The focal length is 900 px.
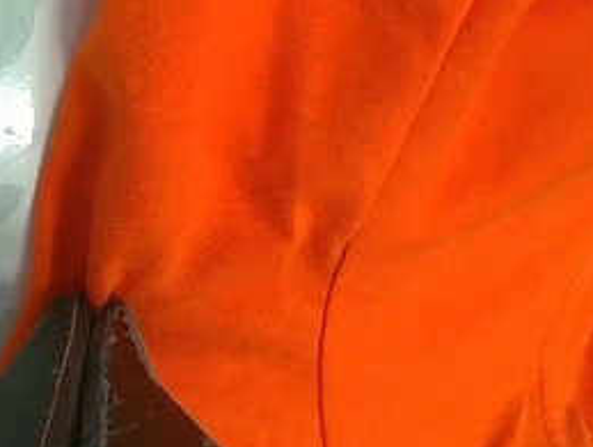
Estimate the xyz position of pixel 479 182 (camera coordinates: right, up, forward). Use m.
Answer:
(0.036, 0.009, 0.187)

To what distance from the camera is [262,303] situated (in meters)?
0.16

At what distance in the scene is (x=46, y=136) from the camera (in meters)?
0.13

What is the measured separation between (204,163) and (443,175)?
2.25 inches

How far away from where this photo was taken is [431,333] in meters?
0.21

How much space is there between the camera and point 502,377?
0.764 feet

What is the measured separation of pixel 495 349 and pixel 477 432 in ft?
0.08

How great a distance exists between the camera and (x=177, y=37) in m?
0.13

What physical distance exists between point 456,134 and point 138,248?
0.07 metres

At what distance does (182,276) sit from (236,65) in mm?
36

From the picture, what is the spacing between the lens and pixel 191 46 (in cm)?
13.1

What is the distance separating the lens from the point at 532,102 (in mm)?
185

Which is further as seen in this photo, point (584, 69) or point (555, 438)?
point (555, 438)

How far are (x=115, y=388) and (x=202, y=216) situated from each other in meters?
0.05

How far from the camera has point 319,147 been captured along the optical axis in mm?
155

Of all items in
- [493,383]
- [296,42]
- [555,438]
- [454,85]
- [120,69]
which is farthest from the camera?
[555,438]

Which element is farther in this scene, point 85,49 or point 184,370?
point 184,370

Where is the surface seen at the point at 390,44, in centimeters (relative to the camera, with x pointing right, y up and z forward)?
(1.5, 3.0, 15.5)

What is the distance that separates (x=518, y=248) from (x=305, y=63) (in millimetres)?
89

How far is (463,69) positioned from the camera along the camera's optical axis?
17.0cm

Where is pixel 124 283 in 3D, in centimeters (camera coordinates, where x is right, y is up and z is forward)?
(-2.8, -1.0, 14.2)

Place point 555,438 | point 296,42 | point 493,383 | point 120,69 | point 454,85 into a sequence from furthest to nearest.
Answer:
1. point 555,438
2. point 493,383
3. point 454,85
4. point 296,42
5. point 120,69

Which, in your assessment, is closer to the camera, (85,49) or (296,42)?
(85,49)
